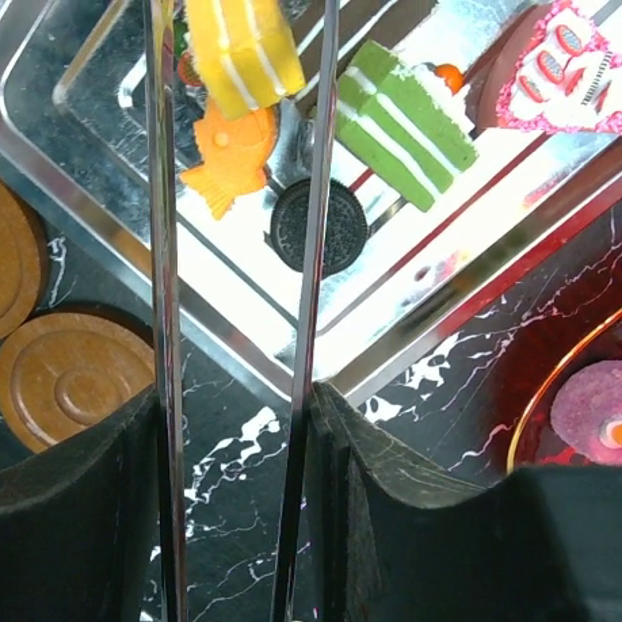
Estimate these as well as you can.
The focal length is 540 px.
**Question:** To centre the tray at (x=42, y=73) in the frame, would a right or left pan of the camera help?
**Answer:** left

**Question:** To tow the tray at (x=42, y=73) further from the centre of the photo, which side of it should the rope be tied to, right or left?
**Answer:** left

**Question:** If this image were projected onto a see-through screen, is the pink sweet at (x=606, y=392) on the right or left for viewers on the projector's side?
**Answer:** right

